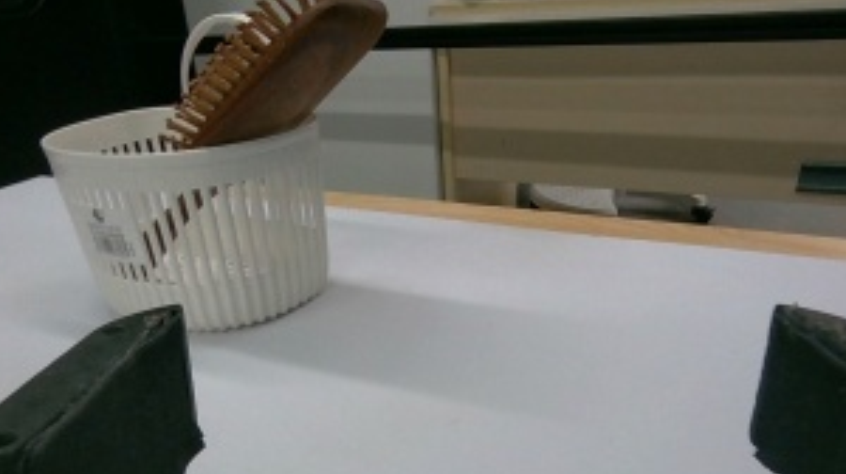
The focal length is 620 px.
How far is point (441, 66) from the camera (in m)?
1.467
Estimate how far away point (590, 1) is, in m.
1.236
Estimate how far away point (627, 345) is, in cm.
29.7
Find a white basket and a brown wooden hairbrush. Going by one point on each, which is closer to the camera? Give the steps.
White basket: pixel (198, 221), depth ≈ 30.2 cm
Brown wooden hairbrush: pixel (294, 49), depth ≈ 25.9 cm
Compare the depths: 25.9 < 30.2
Closer to the camera: brown wooden hairbrush
